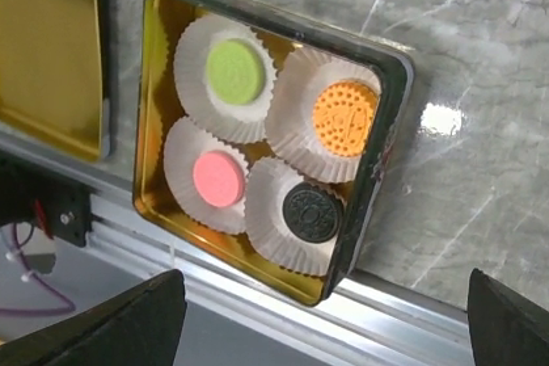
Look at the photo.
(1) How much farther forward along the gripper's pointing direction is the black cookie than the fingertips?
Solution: about 158 millimeters
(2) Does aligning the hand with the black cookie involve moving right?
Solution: no
